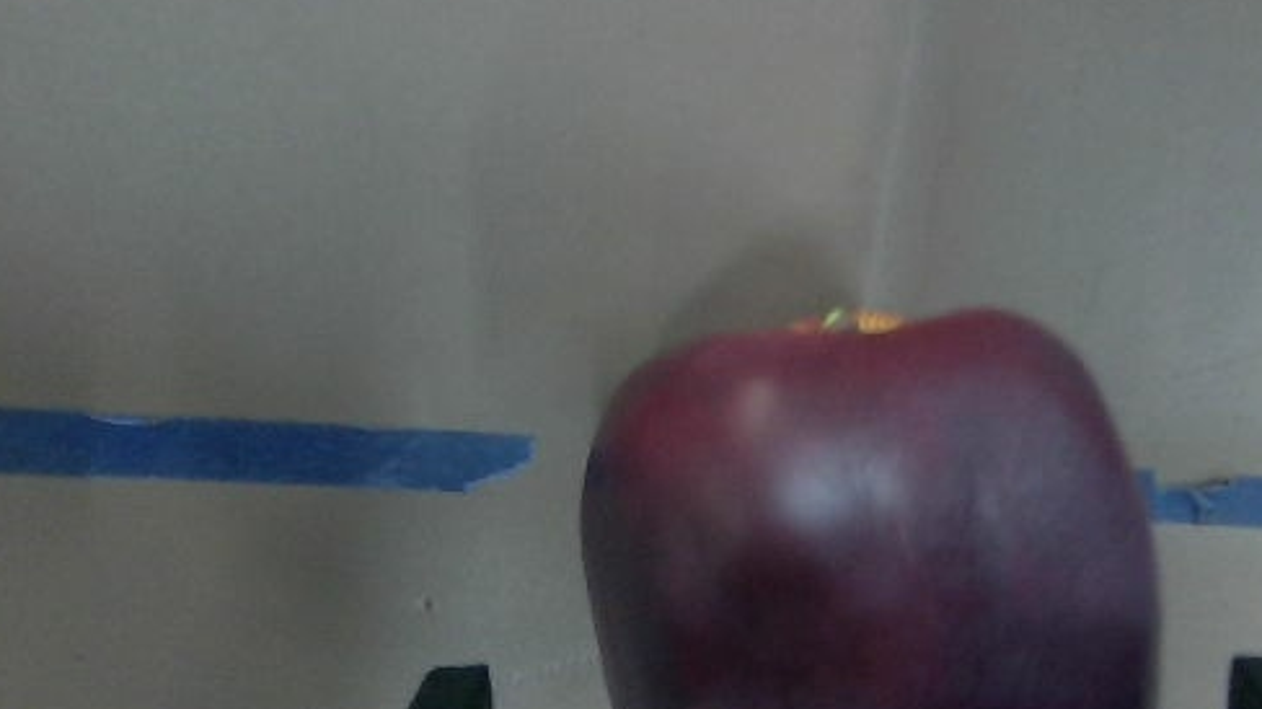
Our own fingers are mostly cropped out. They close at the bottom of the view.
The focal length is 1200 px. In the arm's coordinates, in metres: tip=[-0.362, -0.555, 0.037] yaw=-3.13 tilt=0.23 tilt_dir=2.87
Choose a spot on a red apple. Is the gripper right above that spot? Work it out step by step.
Red apple: pixel (870, 560)
Spot straight below the gripper: (842, 667)
Offset right in the picture ≈ 0.005 m
Offset up in the picture ≈ 0.013 m
Picture right, in the arm's axes = (cos(yaw), sin(yaw)) = (cos(-3.13), sin(-3.13)) = (-1.000, -0.012)
Picture up, in the arm's axes = (-sin(yaw), cos(yaw)) = (0.012, -1.000)
Move = offset right * picture right + offset up * picture up = 0.005 * (-1.000, -0.012) + 0.013 * (0.012, -1.000) = (-0.005, -0.013) m
Goal = tip + move = (-0.362, -0.555) + (-0.005, -0.013) = (-0.367, -0.568) m
Length of the move = sqrt((-0.005)^2 + (-0.013)^2) = 0.014 m
Lined up (within 0.02 m)? 0.014 < 0.02, so yes
